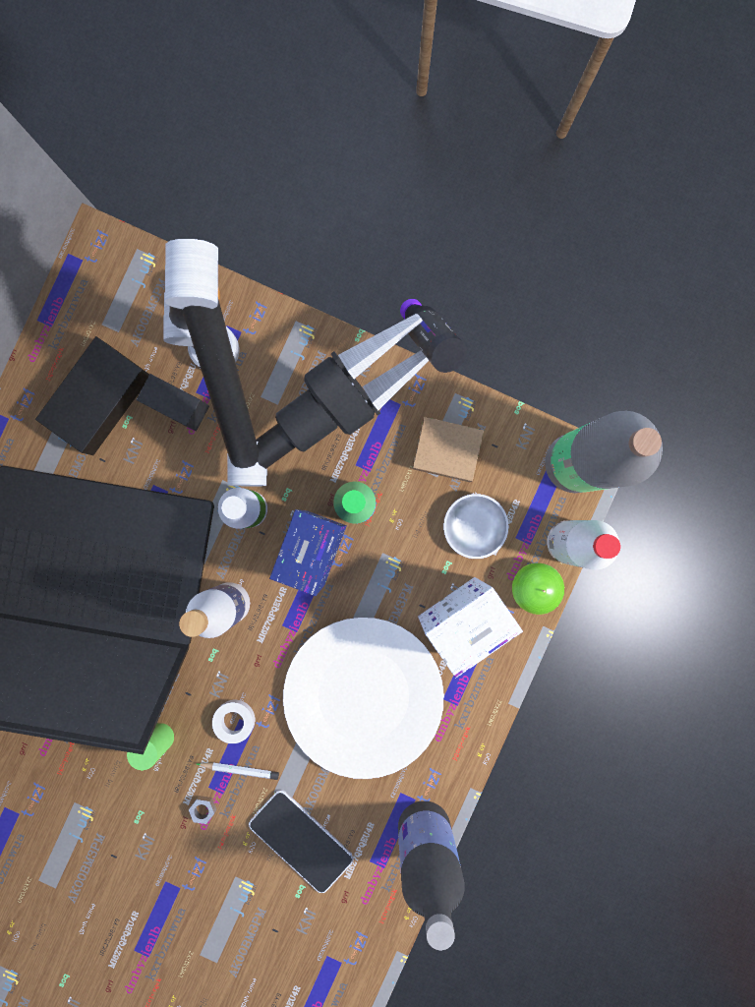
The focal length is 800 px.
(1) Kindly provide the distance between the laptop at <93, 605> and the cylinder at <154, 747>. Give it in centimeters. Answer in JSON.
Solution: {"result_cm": 22.5}
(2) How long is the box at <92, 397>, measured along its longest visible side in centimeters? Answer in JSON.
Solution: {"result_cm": 14.2}
